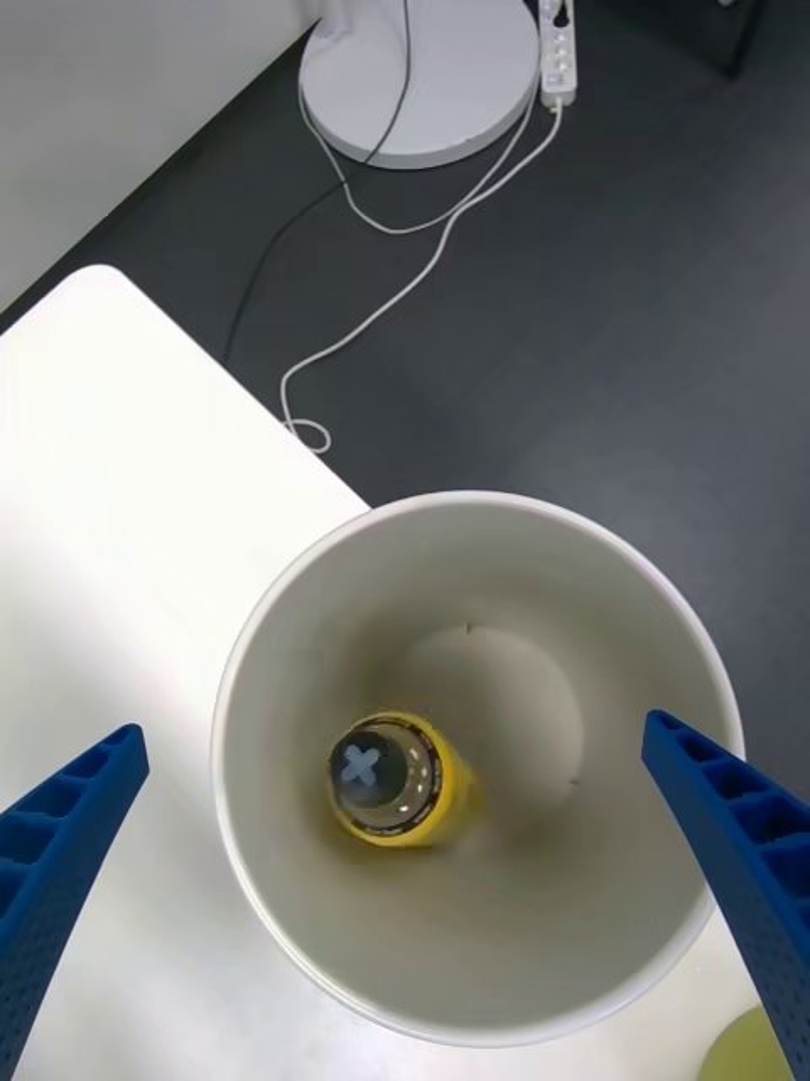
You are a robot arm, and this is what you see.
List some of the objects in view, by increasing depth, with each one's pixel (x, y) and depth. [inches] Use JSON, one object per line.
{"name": "white bucket", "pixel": [534, 635], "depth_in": 18.4}
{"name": "white round base", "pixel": [475, 63], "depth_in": 60.9}
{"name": "white power strip", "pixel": [557, 31], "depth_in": 61.0}

